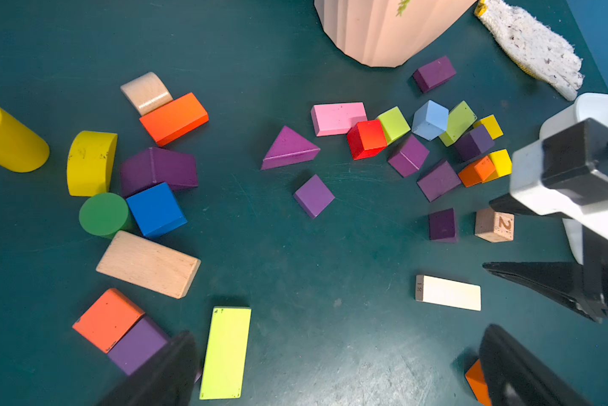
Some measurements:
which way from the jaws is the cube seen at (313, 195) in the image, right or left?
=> left
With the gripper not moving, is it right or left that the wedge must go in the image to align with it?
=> right
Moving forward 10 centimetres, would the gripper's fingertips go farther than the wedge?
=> No.
